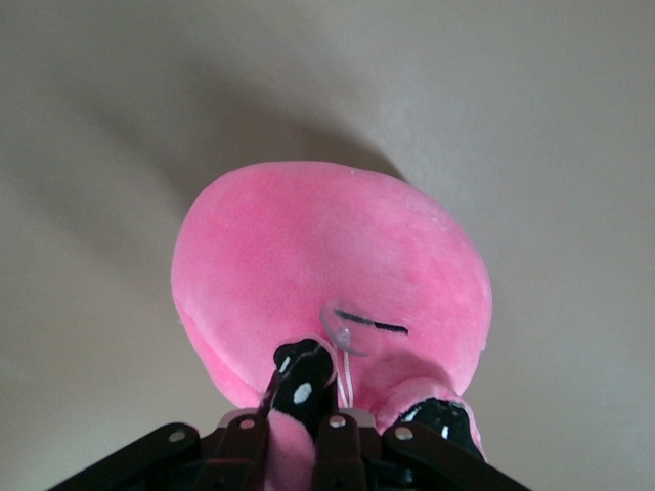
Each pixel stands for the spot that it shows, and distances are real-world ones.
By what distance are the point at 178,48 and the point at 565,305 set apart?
0.384 metres

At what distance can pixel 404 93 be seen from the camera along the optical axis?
0.961 feet

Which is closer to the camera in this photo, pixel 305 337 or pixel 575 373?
pixel 305 337

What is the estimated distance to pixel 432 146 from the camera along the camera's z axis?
30.6 centimetres

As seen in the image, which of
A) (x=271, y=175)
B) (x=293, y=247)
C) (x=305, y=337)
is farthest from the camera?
(x=271, y=175)

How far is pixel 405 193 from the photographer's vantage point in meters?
0.315

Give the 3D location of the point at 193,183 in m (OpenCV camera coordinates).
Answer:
(-0.111, -0.052, 0.322)

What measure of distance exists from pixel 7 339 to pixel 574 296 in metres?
0.534

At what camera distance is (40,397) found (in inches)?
16.02

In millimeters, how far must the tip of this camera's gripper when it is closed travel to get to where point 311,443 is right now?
58

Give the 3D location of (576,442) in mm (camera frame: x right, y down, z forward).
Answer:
(260, 206, 413)

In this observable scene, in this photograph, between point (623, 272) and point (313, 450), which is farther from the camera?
point (623, 272)

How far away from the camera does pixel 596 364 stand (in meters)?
0.377

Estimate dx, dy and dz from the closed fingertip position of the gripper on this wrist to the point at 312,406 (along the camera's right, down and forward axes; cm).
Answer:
(0.5, -0.9, -3.7)

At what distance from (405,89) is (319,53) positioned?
0.223ft

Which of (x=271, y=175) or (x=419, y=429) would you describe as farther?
(x=271, y=175)

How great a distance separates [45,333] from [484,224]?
418mm

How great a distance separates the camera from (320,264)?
26.3 centimetres

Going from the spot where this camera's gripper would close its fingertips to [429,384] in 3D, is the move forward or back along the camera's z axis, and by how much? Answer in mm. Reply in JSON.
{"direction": "forward", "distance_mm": 45}

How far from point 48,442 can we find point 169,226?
11.93 inches

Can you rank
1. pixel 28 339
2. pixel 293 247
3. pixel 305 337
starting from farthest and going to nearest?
pixel 28 339 → pixel 293 247 → pixel 305 337

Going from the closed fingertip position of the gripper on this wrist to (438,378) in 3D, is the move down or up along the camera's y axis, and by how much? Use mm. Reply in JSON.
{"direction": "down", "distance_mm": 23}

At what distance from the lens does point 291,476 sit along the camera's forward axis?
97 mm

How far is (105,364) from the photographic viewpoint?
0.390m

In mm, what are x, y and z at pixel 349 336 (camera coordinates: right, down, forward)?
(12, 54, 242)

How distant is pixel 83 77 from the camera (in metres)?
0.294

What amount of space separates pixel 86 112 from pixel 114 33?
0.063m
